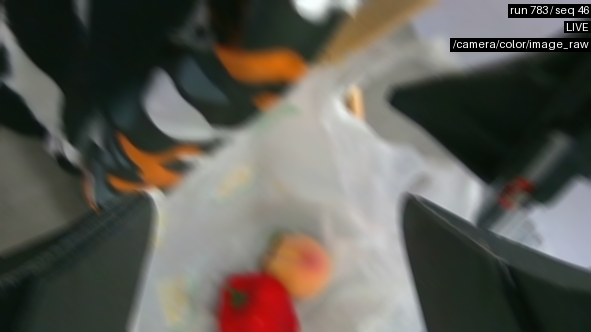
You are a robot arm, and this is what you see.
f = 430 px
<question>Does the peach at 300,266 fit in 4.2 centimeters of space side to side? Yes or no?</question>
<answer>no</answer>
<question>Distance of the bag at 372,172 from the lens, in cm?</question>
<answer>35.2</answer>
